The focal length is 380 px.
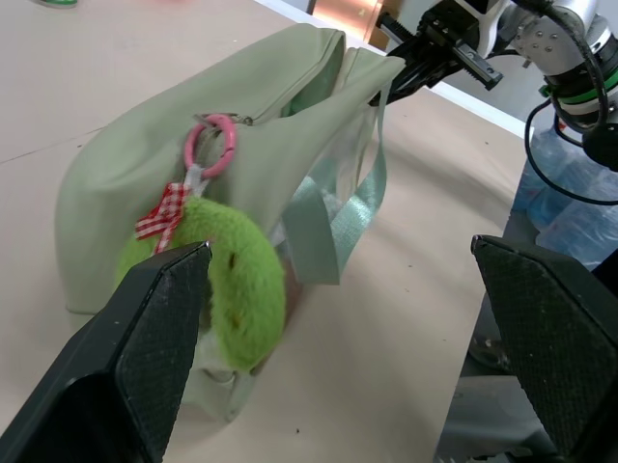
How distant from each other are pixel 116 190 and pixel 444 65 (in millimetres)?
289

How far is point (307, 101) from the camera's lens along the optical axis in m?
0.214

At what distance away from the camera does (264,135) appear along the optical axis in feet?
0.541

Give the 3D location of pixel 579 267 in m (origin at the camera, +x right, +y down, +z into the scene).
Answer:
(0.051, 0.007, 0.073)

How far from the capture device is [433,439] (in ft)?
0.747

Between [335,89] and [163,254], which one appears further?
[335,89]

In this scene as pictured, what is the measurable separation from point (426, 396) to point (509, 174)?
1.238ft

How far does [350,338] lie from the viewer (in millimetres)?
261

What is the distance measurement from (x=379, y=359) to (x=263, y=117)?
0.174 m

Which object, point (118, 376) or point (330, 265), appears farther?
point (330, 265)

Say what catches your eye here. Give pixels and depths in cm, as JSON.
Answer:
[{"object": "green plush keychain", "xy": [236, 279], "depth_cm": 11.8}]

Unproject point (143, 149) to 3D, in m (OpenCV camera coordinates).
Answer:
(-0.072, -0.034, 0.156)

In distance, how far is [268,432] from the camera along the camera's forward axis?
20.4 centimetres

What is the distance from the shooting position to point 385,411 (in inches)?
9.12

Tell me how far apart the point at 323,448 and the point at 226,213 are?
0.506 feet

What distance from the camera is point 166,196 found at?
13.2 centimetres

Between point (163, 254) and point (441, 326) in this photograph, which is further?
point (441, 326)

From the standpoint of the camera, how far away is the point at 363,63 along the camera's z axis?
0.228 metres
